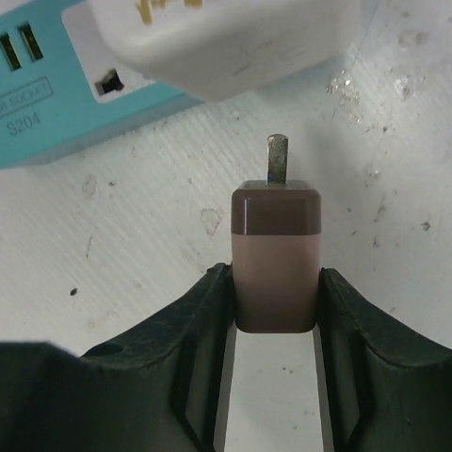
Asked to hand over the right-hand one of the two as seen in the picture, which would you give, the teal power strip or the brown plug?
the brown plug
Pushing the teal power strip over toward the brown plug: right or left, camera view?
right
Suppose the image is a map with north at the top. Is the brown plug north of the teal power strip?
no
